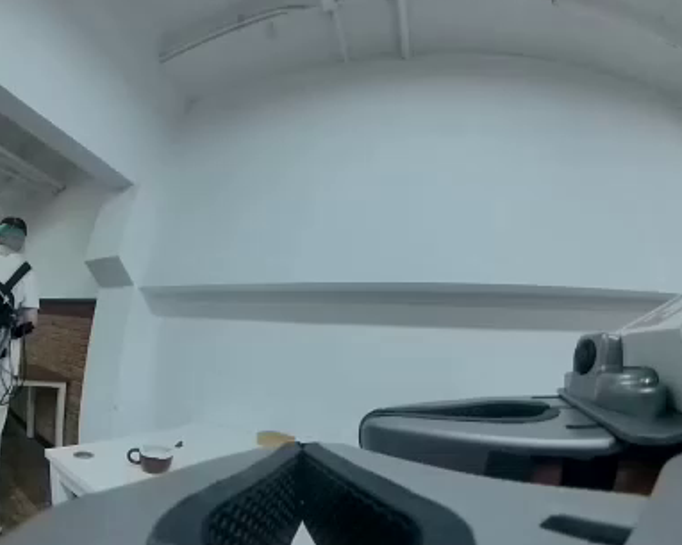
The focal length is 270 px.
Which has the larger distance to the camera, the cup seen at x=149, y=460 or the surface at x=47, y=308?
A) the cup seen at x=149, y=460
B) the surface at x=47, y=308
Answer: B) the surface at x=47, y=308
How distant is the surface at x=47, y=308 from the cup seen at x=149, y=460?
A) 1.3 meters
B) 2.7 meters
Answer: B) 2.7 meters
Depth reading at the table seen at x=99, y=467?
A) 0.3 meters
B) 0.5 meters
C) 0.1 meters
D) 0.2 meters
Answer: B) 0.5 meters
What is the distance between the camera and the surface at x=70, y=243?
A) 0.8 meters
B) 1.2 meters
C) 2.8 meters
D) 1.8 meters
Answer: D) 1.8 meters
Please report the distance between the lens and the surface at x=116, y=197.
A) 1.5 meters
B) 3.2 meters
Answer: A) 1.5 meters
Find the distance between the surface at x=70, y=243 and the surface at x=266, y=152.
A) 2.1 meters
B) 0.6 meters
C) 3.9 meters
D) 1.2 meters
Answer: A) 2.1 meters
